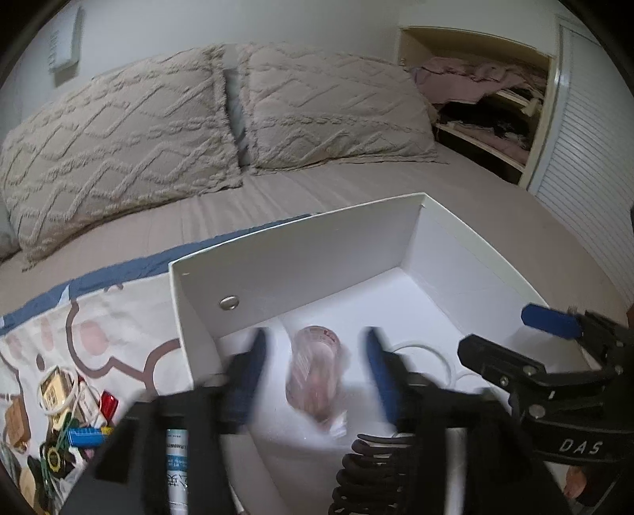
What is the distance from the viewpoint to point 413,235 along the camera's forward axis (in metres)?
0.277

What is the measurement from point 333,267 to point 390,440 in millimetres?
170

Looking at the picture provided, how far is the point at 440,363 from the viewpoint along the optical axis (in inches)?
8.77

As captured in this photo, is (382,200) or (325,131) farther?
(325,131)

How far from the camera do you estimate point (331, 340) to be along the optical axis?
21.5 cm

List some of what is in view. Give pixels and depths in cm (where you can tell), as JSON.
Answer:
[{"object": "white open box", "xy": [300, 246], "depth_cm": 20.6}, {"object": "white tube", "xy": [176, 467]}, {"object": "patterned cloth", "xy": [118, 317], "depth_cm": 20.7}]

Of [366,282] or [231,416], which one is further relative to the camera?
[366,282]

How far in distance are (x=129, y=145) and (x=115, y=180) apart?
0.267ft

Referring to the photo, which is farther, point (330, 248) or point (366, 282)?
point (366, 282)

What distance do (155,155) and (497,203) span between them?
89.1cm

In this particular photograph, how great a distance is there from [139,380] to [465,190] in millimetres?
805

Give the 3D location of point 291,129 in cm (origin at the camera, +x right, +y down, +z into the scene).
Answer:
(-5.5, -33.7, 50.4)

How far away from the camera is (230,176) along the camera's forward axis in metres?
0.518

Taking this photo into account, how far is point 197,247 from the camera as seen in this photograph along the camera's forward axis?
31.9 centimetres

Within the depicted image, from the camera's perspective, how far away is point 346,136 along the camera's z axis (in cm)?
57.9

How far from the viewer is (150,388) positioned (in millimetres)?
181

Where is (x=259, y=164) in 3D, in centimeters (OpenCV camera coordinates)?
(-13.2, -26.0, 53.7)

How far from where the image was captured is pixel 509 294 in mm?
177
